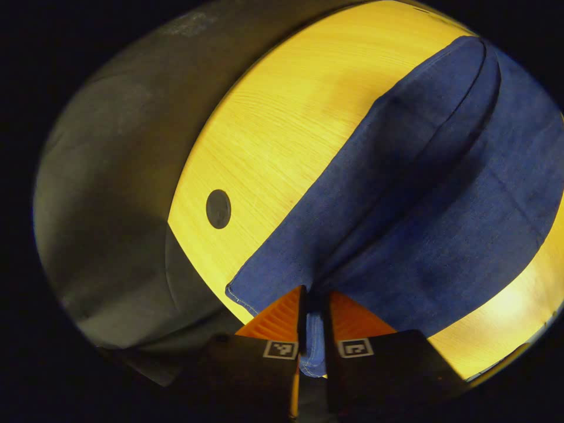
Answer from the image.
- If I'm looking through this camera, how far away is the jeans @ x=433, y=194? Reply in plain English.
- The distance between the camera and the jeans @ x=433, y=194 comes out to 10 cm.
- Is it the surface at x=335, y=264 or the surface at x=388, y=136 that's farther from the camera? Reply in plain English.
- Between the surface at x=335, y=264 and the surface at x=388, y=136, the more distant from the lens is the surface at x=335, y=264.
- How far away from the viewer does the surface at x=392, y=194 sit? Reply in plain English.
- The estimated depth of the surface at x=392, y=194 from the camera is 12 cm.
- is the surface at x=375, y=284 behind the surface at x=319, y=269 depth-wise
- No.
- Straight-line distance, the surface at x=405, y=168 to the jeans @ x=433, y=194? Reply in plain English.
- distance from the surface at x=405, y=168 to the jeans @ x=433, y=194 is roughly 3 cm
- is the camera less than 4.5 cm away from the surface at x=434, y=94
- No.
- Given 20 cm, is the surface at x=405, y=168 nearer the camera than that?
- Yes.
